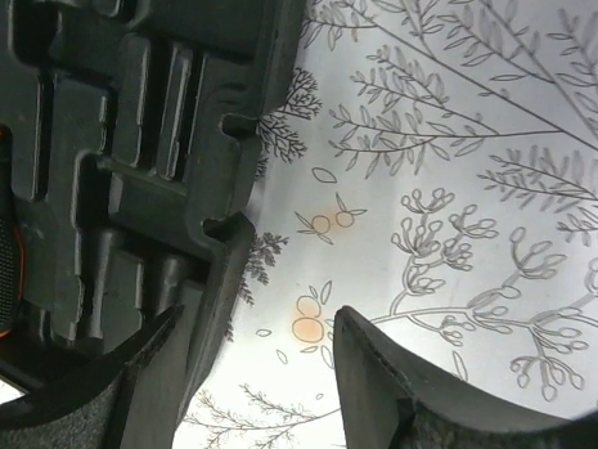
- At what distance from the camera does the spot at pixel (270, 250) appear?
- 192 mm.
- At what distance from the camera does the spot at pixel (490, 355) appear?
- 174 mm.
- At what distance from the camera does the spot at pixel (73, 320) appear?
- 202 mm.
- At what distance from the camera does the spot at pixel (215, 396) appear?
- 221 mm.
